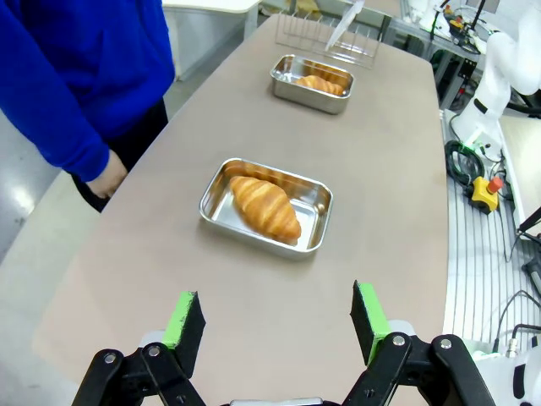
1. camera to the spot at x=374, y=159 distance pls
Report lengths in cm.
60.3 cm
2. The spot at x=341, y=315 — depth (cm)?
42.0 cm
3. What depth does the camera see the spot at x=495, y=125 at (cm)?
79.8 cm
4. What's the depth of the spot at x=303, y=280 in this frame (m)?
0.446 m
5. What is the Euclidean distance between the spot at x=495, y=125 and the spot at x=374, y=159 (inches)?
23.3 in
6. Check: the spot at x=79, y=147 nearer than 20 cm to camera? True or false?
false
